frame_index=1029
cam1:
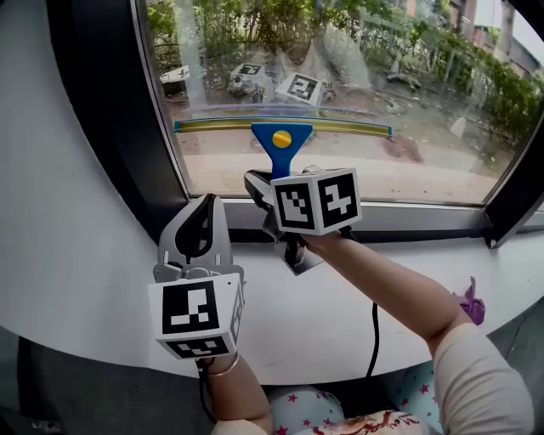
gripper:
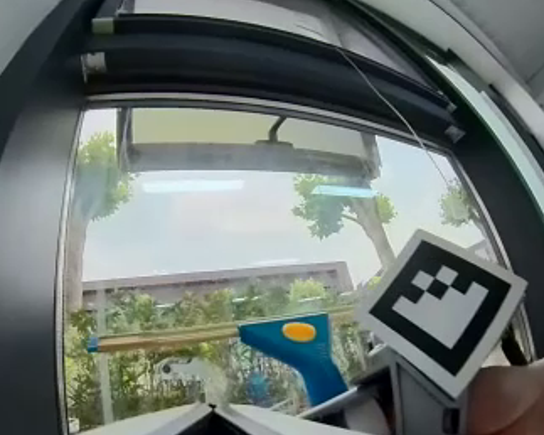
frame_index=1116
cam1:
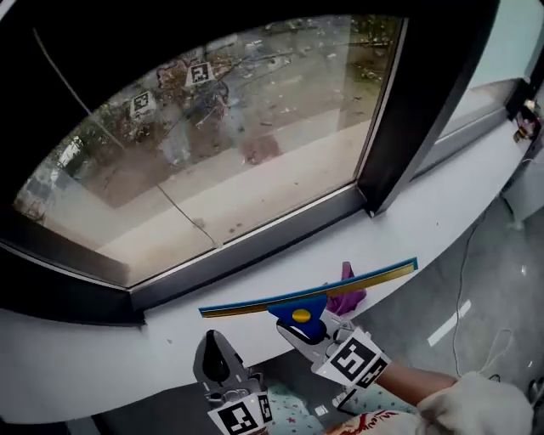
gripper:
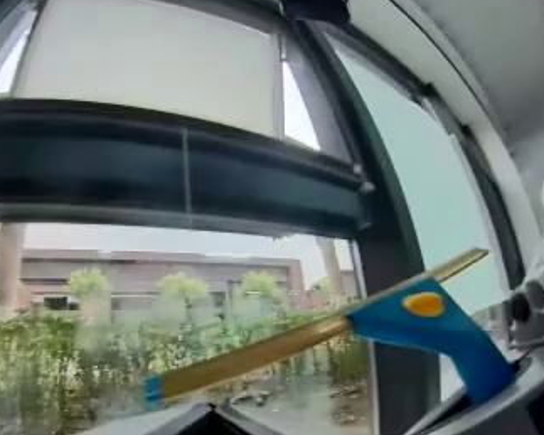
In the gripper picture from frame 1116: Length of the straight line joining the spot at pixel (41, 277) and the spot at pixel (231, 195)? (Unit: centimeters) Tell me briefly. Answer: Roughly 31.7 cm.
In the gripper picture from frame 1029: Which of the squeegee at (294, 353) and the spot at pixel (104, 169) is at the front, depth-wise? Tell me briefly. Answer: The squeegee at (294, 353) is nearer.
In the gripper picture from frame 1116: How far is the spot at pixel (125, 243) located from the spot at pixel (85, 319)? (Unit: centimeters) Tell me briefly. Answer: Around 13.4 cm, point to point.
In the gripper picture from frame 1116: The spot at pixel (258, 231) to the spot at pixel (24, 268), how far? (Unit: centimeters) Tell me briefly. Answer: I'd say 39.7 cm.
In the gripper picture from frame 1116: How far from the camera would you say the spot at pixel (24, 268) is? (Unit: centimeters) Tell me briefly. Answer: 25.0 cm from the camera.
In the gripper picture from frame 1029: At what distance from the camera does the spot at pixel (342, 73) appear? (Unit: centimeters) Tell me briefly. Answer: Approximately 45.8 cm.
